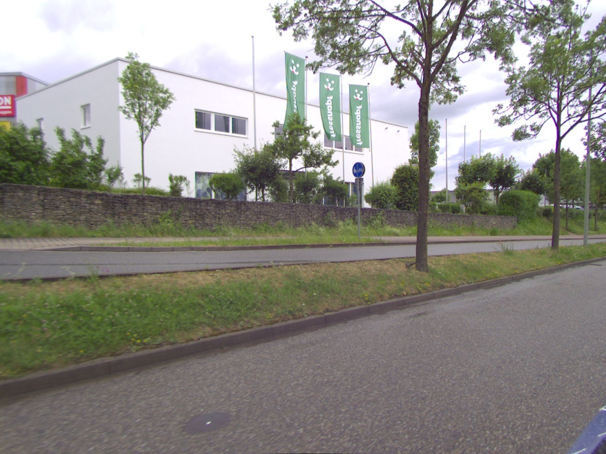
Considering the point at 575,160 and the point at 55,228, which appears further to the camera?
the point at 575,160

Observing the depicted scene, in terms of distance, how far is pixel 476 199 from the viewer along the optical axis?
2929 cm

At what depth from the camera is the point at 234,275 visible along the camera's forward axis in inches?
245

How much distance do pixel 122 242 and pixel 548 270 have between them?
12655 mm

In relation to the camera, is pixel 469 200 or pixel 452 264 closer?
pixel 452 264

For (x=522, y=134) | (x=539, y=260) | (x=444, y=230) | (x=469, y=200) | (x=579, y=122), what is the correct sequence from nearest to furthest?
1. (x=539, y=260)
2. (x=579, y=122)
3. (x=522, y=134)
4. (x=444, y=230)
5. (x=469, y=200)

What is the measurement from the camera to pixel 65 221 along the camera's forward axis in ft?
40.6

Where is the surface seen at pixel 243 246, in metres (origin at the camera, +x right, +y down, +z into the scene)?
(-1.71, 0.55, 10.91)

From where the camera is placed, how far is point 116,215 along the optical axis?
44.0 ft

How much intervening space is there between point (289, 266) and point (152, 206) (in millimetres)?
9056

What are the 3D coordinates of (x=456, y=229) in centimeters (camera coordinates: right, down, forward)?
(1027, 13, 2484)

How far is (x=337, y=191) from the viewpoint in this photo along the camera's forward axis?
2149 centimetres

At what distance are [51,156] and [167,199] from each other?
4044mm

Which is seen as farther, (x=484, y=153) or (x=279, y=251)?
(x=484, y=153)

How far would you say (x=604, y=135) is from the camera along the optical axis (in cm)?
2184

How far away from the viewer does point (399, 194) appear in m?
24.9

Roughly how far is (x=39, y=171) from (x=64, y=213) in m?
1.74

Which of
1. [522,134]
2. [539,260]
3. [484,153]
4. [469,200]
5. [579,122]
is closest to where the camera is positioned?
[539,260]

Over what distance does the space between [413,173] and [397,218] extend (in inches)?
151

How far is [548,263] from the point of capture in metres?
12.2

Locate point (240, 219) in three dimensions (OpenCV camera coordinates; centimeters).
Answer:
(-269, -31, 1638)

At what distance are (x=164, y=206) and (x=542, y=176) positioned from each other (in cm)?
4005

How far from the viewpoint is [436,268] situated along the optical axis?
8.89m
